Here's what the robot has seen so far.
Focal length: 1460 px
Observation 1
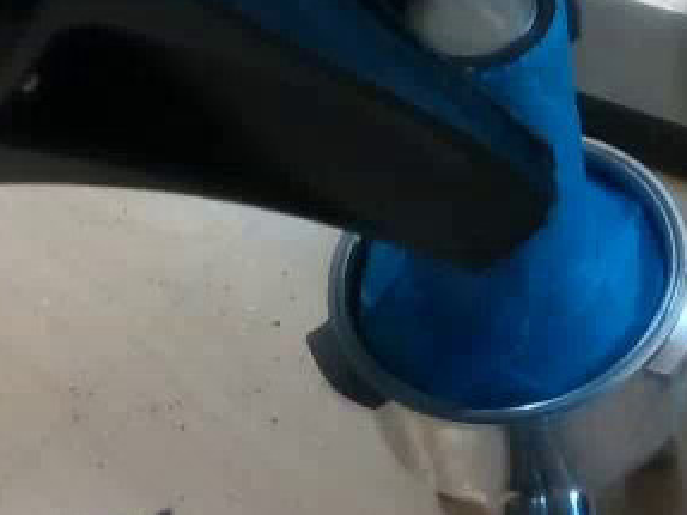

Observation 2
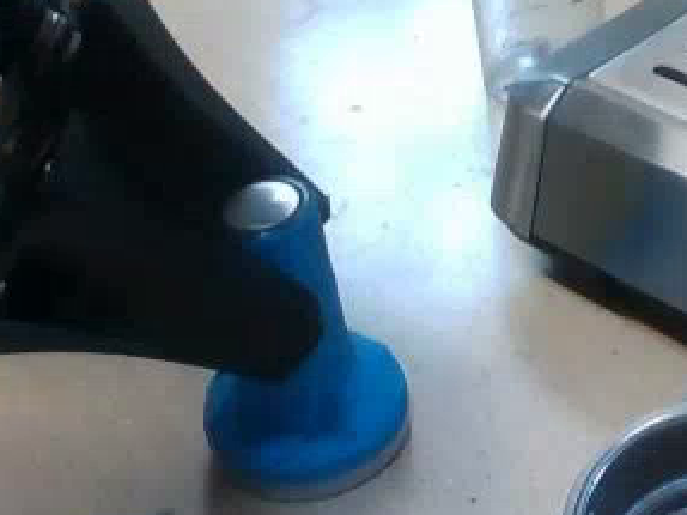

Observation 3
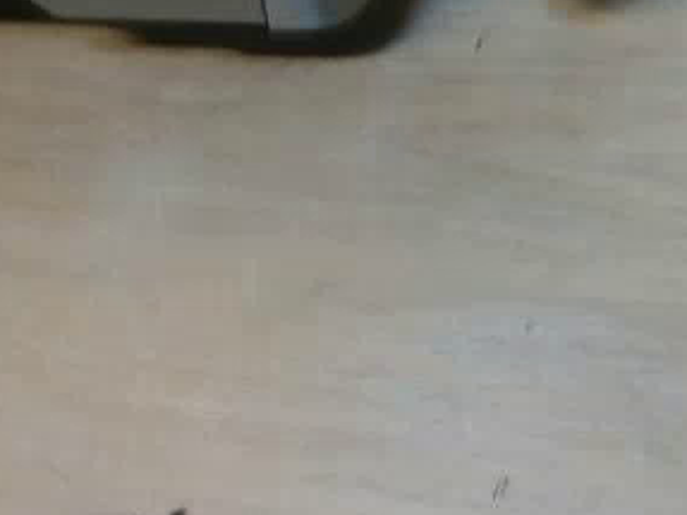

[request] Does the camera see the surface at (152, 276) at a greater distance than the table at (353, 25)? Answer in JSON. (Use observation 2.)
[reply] {"value": false}
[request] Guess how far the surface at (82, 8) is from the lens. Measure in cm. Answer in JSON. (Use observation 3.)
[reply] {"value_cm": 37.1}
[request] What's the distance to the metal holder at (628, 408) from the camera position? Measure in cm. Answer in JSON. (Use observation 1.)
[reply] {"value_cm": 22.6}
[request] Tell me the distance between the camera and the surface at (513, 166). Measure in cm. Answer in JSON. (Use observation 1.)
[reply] {"value_cm": 18.4}
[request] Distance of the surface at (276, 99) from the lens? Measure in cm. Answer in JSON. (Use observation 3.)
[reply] {"value_cm": 36.7}
